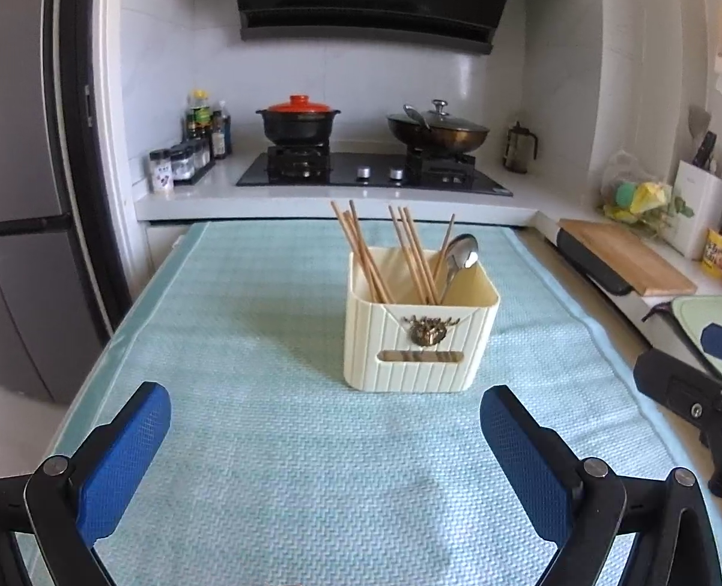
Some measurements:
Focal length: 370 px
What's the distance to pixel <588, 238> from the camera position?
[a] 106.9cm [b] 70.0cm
b
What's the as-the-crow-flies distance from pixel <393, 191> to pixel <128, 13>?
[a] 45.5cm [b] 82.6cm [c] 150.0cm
b
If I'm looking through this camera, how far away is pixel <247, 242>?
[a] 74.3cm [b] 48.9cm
a
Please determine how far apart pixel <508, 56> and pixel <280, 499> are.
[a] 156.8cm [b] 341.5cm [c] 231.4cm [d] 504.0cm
a
